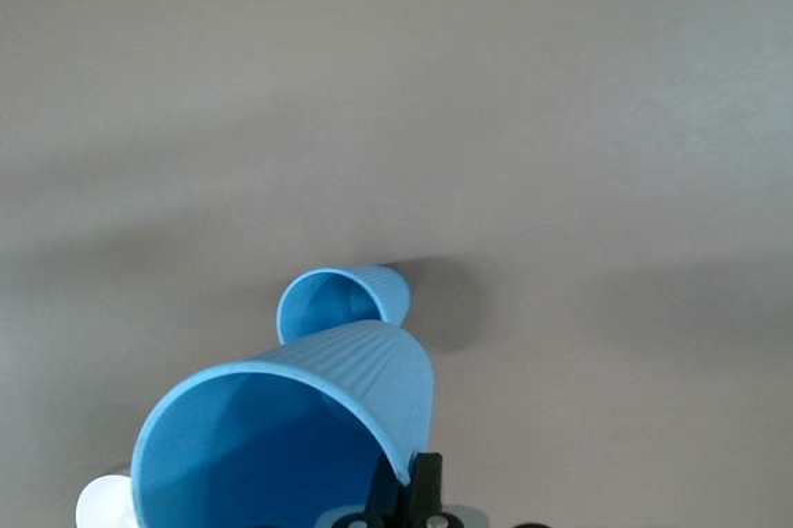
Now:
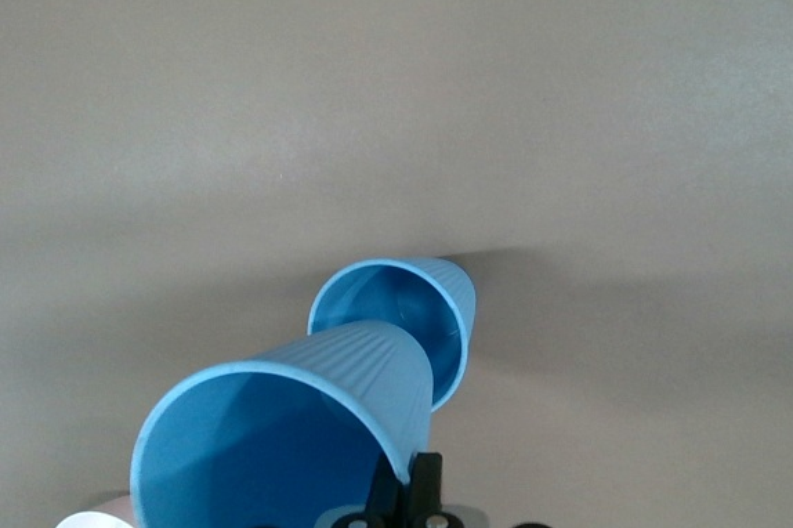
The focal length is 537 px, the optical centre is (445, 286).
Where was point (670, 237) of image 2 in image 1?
[546, 244]
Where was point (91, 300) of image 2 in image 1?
[107, 306]
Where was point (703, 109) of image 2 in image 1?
[563, 150]
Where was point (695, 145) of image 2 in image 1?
[559, 176]
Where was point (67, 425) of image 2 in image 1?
[88, 408]
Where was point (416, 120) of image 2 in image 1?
[356, 161]
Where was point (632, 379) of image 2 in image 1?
[526, 352]
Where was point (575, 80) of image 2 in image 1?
[471, 130]
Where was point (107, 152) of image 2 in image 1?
[118, 188]
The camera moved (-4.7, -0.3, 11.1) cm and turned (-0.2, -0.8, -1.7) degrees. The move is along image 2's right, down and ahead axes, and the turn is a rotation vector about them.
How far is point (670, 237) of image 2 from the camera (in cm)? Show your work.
Match in image 1: (546, 244)
Lens distortion: small
Without the rotation = (546, 244) rotated by (0.2, 0.8, 1.7) degrees = (555, 245)
Parallax in x = 555 - 670 = -115 px
Pixels from centre = 555 - 445 = 110 px
Depth = (focal length * move right - pixels from centre * move ahead) / parallax = (537 * (-4.7) - 110 * 11.1) / (-115) = (-2523.9 - 1221) / (-115) = -3744.9 / (-115) = 32.6 cm
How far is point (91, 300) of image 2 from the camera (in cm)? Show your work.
Match in image 1: (107, 306)
Lens distortion: small
Without the rotation = (107, 306) rotated by (0.2, 0.8, 1.7) degrees = (117, 294)
Parallax in x = 117 - 91 = 26 px
Pixels from centre = 117 - 445 = -328 px
Depth = (focal length * move right - pixels from centre * move ahead) / parallax = (537 * (-4.7) - (-328) * 11.1) / 26 = (-2523.9 - (-3640.8)) / 26 = 1116.9 / 26 = 43.0 cm
